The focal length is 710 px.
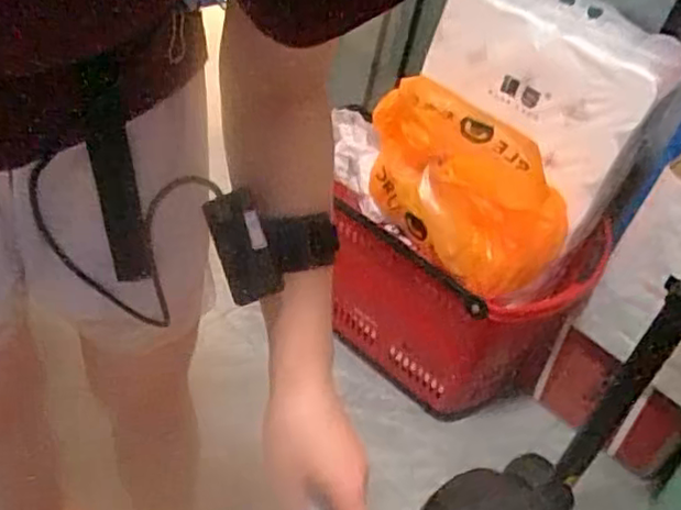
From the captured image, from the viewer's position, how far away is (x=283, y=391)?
0.473 m

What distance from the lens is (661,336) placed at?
80.3 cm

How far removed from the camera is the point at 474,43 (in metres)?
1.119

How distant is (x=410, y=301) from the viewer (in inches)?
46.16

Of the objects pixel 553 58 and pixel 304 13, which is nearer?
pixel 304 13

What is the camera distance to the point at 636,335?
3.695 feet

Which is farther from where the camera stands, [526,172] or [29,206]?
[526,172]

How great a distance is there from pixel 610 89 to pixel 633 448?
2.234 feet

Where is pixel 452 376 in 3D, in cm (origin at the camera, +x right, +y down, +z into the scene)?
(19.9, 21.7, 127.8)

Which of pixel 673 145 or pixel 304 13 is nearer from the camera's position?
pixel 304 13

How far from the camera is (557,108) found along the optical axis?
106.7 cm

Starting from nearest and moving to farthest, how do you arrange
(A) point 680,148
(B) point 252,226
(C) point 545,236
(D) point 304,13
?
(D) point 304,13
(B) point 252,226
(C) point 545,236
(A) point 680,148

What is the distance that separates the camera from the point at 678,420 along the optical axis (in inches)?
50.02

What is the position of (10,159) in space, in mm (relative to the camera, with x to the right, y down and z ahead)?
(-236, -68, 498)

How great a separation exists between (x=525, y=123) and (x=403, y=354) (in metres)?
0.464

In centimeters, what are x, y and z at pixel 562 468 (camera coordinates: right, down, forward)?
(29.9, 28.9, 97.4)

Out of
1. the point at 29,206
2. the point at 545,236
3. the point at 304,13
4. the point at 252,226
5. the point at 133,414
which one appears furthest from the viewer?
the point at 545,236

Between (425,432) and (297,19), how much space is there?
106.1 cm

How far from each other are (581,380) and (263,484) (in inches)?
24.48

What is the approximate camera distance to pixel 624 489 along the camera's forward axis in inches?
51.41

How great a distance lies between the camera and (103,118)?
524mm

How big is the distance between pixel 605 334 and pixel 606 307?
0.045 metres

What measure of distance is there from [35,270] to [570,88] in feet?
2.591
